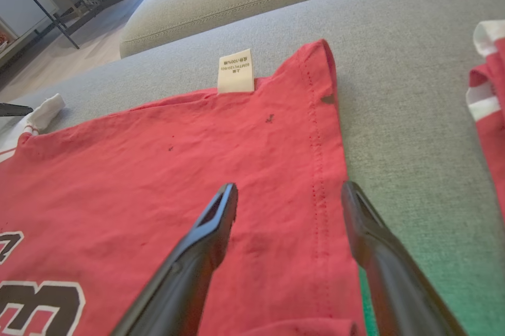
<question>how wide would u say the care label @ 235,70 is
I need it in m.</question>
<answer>0.027 m</answer>
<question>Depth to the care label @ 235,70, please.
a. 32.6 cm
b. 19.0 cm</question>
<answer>b.</answer>
